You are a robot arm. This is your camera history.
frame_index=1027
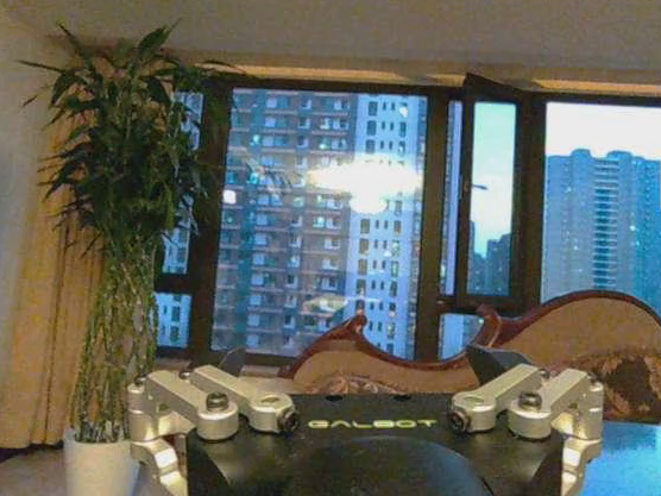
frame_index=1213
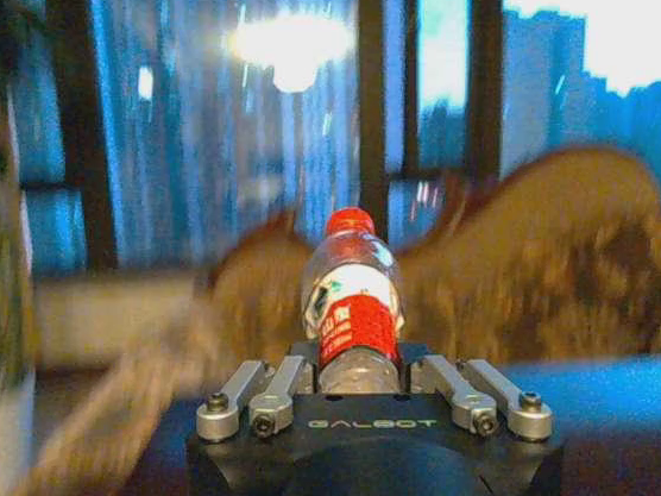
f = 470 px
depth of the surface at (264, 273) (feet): 5
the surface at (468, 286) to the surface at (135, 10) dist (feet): 6
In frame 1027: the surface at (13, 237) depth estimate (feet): 7
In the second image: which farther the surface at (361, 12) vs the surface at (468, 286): surface at (361, 12)
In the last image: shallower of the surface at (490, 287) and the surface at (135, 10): surface at (490, 287)
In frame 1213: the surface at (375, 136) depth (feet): 8
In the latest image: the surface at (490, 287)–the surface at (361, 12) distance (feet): 5
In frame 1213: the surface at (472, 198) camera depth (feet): 5
